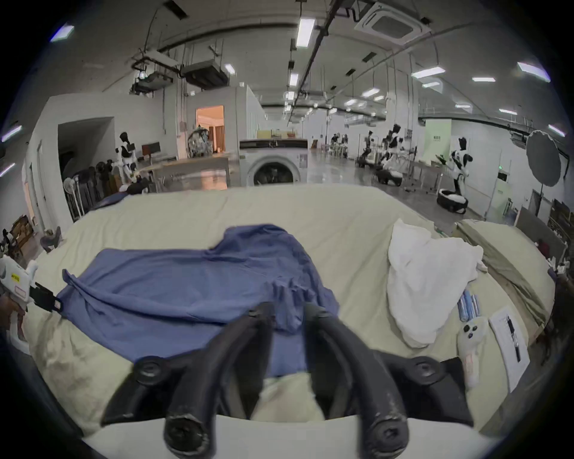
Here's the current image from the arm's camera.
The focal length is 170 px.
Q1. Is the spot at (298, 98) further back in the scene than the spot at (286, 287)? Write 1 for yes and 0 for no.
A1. 1

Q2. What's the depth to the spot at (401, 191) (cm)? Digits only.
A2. 324

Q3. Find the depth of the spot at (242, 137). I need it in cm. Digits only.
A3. 544

